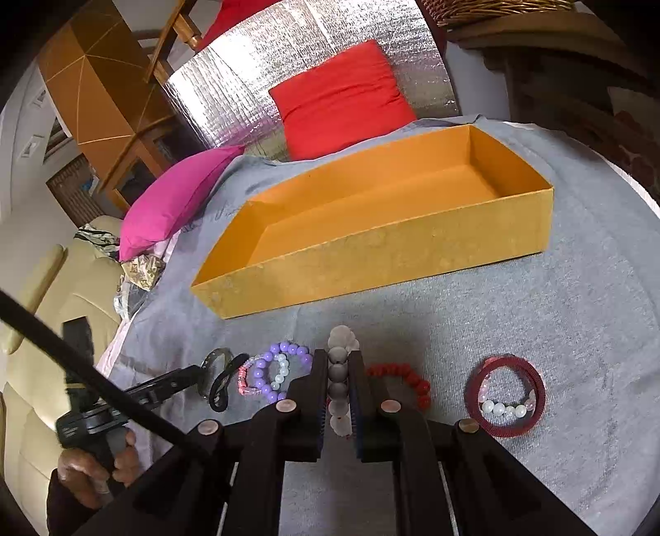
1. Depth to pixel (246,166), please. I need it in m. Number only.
0.588
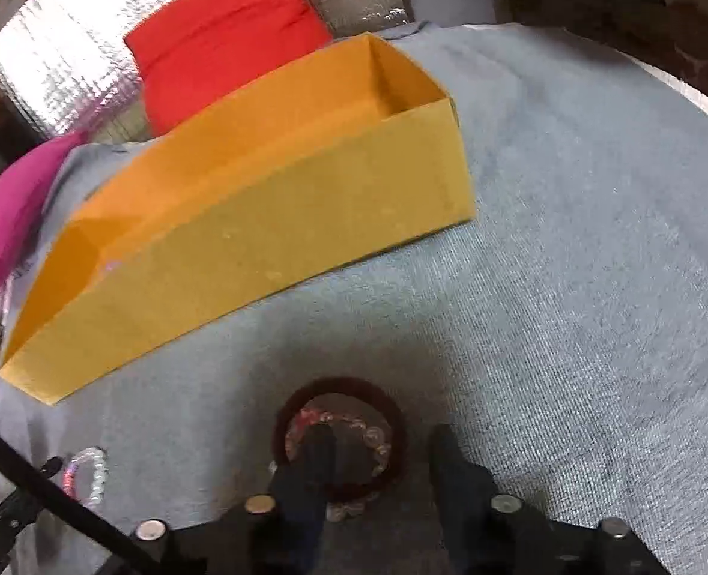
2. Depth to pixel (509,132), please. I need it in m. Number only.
0.200
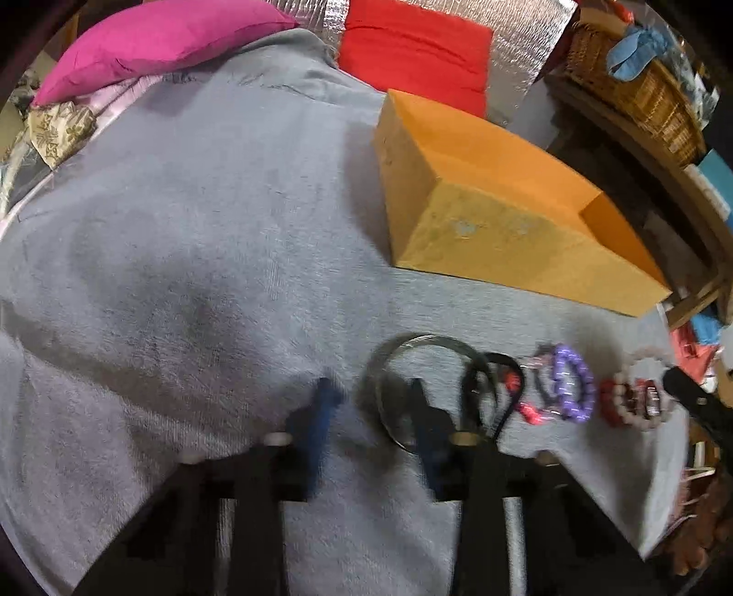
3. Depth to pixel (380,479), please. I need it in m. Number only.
0.105
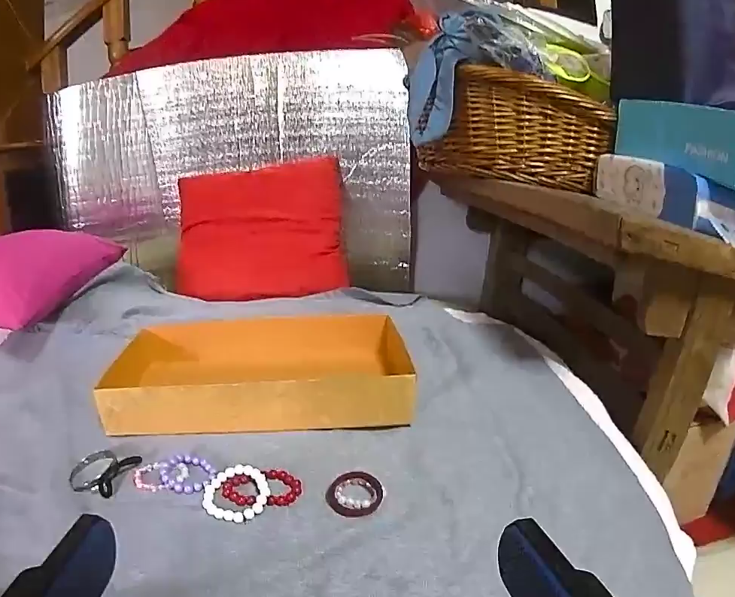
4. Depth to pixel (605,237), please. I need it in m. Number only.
0.485
